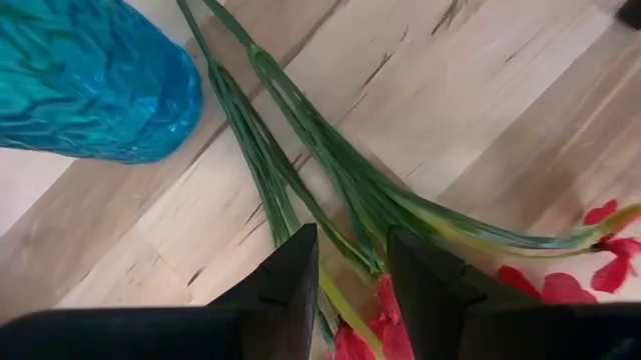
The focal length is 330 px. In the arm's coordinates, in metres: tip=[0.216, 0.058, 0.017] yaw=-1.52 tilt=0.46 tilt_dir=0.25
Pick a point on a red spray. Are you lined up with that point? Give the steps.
Red spray: at (344, 178)
Going straight down, the gripper lands at: (358, 229)
Offset right in the image ≈ -0.006 m
Offset up in the image ≈ 0.022 m
Image right, in the arm's axes = (cos(yaw), sin(yaw)) = (cos(-1.52), sin(-1.52)) = (0.051, -0.999)
Image up, in the arm's axes = (-sin(yaw), cos(yaw)) = (0.999, 0.051)
Move = offset right * image right + offset up * image up = -0.006 * (0.051, -0.999) + 0.022 * (0.999, 0.051) = (0.022, 0.007) m
New position = tip + move = (0.216, 0.058) + (0.022, 0.007) = (0.238, 0.065) m
Length of the move = sqrt(0.022^2 + 0.007^2) = 0.023 m
Lined up (within 0.02 m)? 0.023 >= 0.02, so no
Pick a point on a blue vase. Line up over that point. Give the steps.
Blue vase: at (90, 90)
Going straight down, the gripper lands at: (358, 229)
Offset right in the image ≈ -0.080 m
Offset up in the image ≈ 0.044 m
Image right, in the arm's axes = (cos(yaw), sin(yaw)) = (cos(-1.52), sin(-1.52)) = (0.051, -0.999)
Image up, in the arm's axes = (-sin(yaw), cos(yaw)) = (0.999, 0.051)
Move = offset right * image right + offset up * image up = -0.080 * (0.051, -0.999) + 0.044 * (0.999, 0.051) = (0.040, 0.082) m
New position = tip + move = (0.216, 0.058) + (0.040, 0.082) = (0.256, 0.140) m
Length of the move = sqrt(0.040^2 + 0.082^2) = 0.091 m
Lined up already (within 0.02 m)? 0.091 >= 0.02, so no
